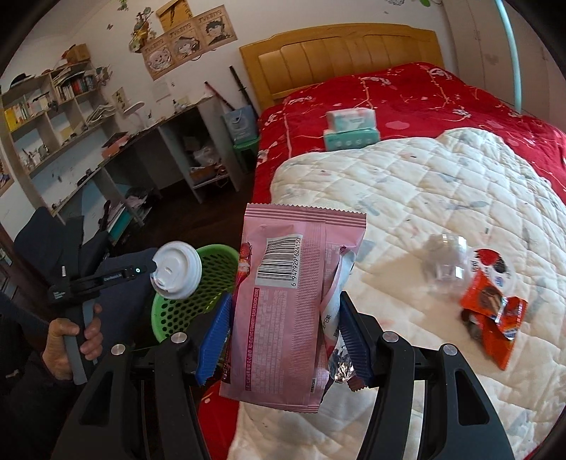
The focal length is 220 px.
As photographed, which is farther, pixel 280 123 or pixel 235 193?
pixel 235 193

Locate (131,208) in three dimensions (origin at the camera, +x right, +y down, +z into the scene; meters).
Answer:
(-1.408, -0.302, 1.652)

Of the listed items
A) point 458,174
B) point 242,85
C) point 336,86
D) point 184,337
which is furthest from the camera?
point 242,85

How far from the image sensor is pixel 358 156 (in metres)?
0.458

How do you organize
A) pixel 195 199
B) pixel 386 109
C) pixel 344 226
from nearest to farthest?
pixel 344 226 < pixel 386 109 < pixel 195 199

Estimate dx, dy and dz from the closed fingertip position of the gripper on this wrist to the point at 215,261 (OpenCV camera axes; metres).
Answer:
(-0.170, 0.014, 0.402)

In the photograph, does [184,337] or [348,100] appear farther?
[348,100]

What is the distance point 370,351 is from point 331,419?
0.473ft

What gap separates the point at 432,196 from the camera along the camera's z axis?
0.312 m

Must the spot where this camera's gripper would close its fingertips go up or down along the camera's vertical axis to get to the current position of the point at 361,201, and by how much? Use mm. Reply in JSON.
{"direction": "up", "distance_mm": 102}

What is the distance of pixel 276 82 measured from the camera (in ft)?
4.419

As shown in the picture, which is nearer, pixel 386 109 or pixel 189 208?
pixel 386 109

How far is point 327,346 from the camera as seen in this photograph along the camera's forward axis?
9.4cm

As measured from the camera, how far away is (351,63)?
3.955 feet

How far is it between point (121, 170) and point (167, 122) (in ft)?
3.067

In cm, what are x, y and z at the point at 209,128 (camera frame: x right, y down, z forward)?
(-49.8, -76.7, 129.0)

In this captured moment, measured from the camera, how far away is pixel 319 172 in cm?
44.0

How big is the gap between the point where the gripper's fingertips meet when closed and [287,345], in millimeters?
37

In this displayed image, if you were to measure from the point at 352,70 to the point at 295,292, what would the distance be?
1846 mm

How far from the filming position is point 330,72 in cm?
126.9

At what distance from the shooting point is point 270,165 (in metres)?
0.738

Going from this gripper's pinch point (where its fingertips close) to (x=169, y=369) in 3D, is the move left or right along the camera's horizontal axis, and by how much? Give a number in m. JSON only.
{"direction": "left", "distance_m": 0.037}

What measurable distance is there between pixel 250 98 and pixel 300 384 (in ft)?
6.252

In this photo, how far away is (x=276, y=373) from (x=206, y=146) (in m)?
1.734

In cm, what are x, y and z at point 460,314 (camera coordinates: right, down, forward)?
(19.4, 8.0, 16.9)

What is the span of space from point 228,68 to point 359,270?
1.881 metres

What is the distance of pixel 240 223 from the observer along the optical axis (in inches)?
52.75
